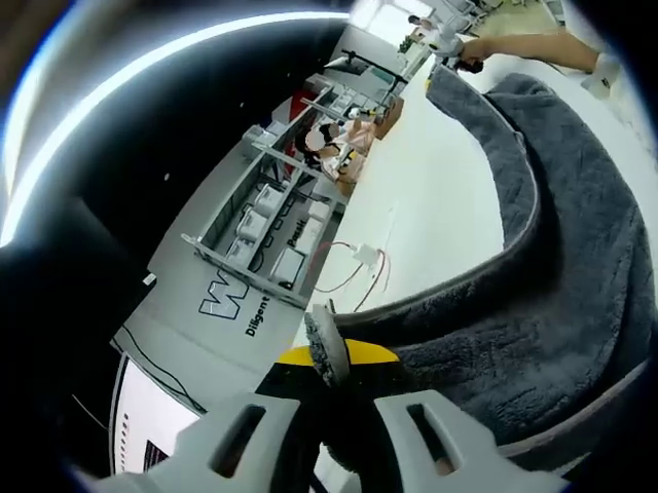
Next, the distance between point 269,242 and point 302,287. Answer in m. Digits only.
0.758
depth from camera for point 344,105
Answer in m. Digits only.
3.484
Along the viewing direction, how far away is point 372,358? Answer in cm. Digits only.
8.3
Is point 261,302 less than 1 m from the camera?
No
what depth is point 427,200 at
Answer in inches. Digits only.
17.2
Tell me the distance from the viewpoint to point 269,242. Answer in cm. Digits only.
277.5
